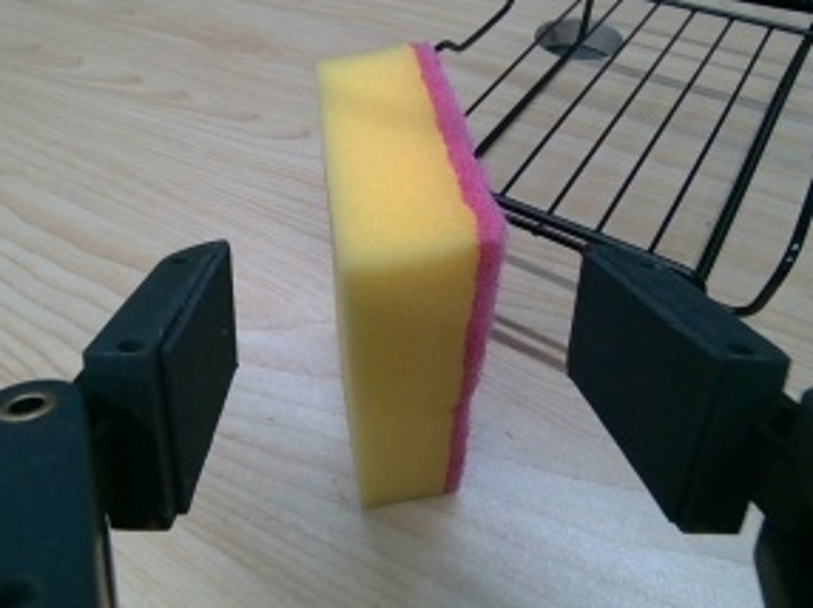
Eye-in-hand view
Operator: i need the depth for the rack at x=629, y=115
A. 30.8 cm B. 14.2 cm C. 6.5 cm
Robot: A
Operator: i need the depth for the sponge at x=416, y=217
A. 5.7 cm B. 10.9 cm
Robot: B
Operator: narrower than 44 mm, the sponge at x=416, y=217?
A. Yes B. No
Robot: A
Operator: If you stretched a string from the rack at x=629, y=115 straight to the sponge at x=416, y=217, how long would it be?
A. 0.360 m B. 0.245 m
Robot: B
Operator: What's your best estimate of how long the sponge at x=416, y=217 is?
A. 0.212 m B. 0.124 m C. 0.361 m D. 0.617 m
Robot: B
